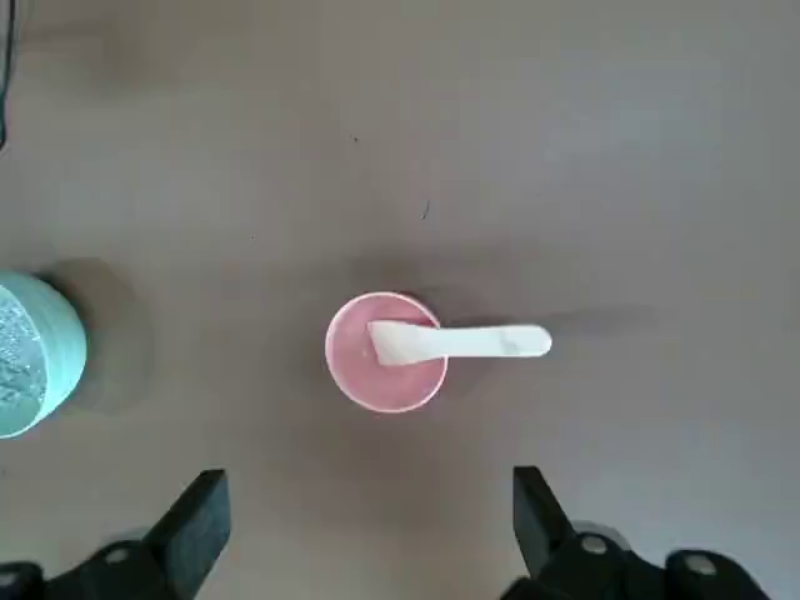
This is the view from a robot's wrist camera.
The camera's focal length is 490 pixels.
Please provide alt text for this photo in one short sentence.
A white spatula-like utensil rests in a small pink bowl on a plain surface.
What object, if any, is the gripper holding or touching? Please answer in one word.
Nothing
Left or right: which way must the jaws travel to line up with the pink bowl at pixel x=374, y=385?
Left
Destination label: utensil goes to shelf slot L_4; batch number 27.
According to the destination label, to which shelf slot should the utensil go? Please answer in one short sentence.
The utensil should go to shelf slot L_4.
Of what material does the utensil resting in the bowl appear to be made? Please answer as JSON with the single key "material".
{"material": "plastic"}
